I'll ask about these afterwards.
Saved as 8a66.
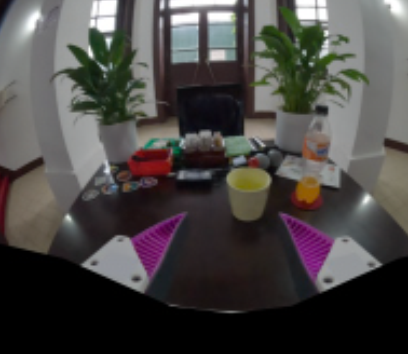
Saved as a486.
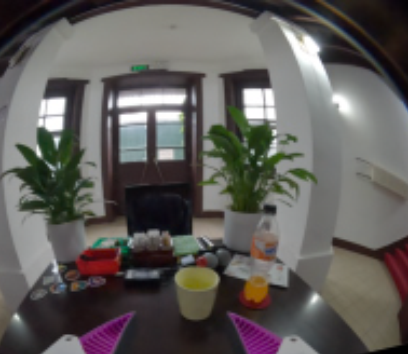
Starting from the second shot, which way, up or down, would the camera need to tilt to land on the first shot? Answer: down
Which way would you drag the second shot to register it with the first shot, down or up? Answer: up
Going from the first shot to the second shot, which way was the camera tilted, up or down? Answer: up
